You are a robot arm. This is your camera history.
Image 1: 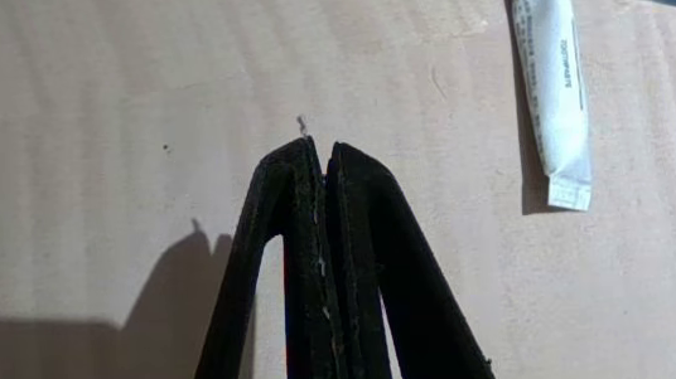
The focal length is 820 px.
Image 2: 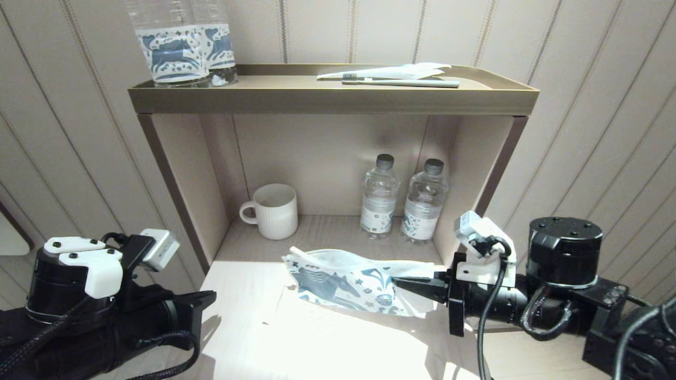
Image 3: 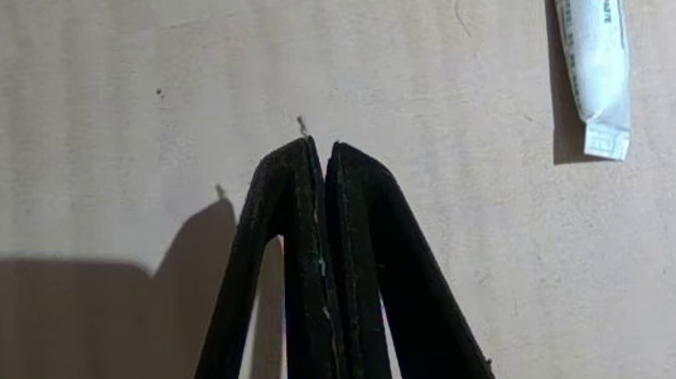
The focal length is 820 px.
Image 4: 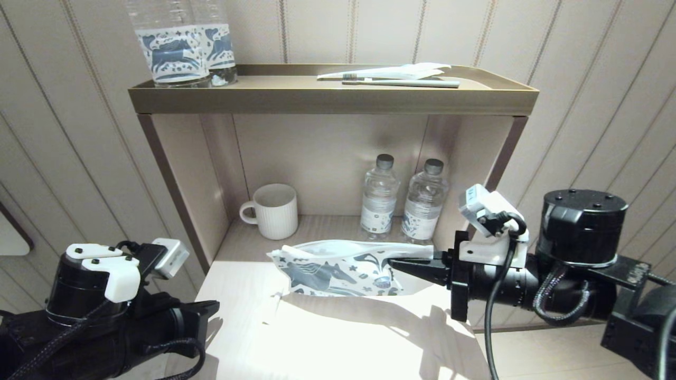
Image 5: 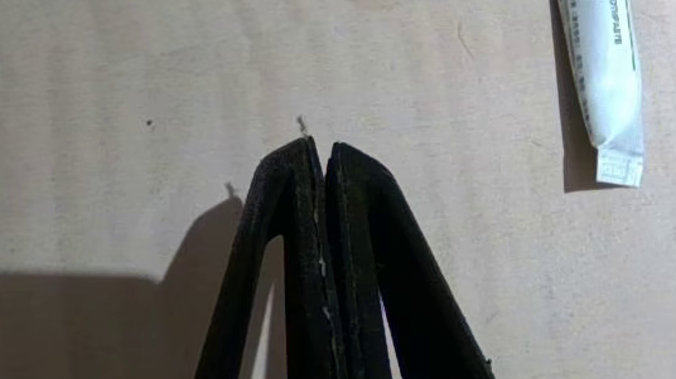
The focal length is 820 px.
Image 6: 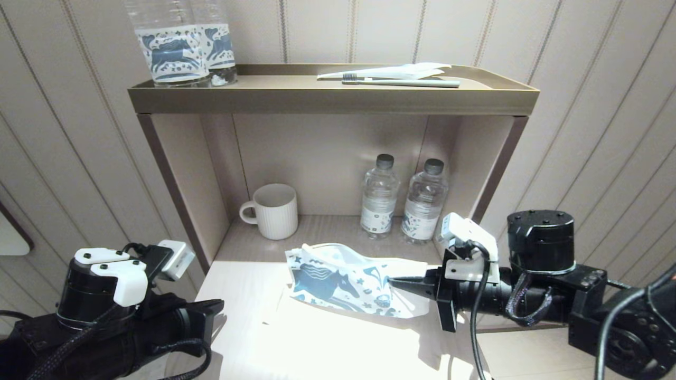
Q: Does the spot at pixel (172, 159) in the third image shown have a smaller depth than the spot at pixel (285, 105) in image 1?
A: yep
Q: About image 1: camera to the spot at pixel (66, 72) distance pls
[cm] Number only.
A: 18.3
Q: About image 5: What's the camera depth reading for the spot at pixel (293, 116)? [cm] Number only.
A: 16.6
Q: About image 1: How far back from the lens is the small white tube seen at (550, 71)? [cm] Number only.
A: 20.8
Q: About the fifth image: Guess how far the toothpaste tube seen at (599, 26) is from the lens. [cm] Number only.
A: 17.7
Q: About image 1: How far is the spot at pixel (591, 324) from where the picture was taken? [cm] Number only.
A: 20.4
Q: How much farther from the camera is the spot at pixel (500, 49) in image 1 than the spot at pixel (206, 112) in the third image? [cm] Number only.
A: 4.5
